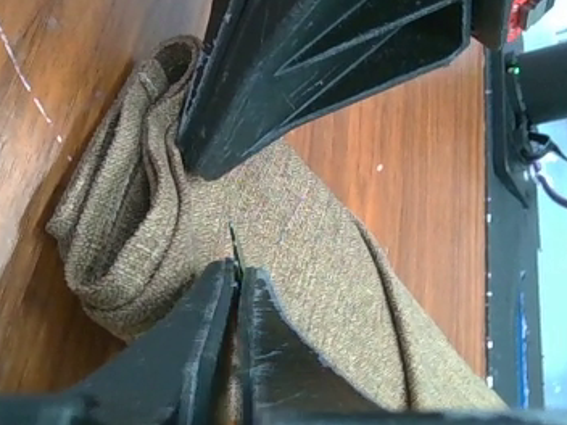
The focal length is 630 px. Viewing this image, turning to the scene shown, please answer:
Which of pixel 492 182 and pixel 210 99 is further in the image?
pixel 492 182

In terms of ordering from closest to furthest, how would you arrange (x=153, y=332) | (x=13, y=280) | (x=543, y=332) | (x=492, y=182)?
(x=153, y=332) → (x=13, y=280) → (x=492, y=182) → (x=543, y=332)

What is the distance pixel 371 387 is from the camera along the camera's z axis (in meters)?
0.20

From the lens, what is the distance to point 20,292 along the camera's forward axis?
136 mm

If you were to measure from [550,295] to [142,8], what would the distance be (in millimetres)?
478

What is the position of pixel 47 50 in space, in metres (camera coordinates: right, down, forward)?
(-0.058, -0.039, 0.150)

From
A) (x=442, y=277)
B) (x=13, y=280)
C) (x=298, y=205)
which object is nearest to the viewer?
(x=13, y=280)

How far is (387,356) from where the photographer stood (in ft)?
0.70

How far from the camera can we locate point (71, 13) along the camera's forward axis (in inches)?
6.20

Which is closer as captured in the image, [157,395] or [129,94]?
[157,395]

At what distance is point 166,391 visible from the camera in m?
0.08

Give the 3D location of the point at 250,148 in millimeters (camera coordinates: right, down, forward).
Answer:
(-9, -17, 165)

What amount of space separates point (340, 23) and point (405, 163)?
19.3 cm

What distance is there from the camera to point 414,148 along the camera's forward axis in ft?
1.14

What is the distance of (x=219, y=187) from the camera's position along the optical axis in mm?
168

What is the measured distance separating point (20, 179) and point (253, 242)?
0.06 metres

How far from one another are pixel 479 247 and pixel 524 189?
11.7 cm

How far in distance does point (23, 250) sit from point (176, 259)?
0.111 feet

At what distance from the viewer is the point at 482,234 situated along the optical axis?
1.427 feet

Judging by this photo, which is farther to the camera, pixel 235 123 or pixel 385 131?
pixel 385 131

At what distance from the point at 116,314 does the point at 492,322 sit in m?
0.33

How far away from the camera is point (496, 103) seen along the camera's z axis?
1.650ft

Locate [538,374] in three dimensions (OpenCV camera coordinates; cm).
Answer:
(18.9, 12.0, 47.4)
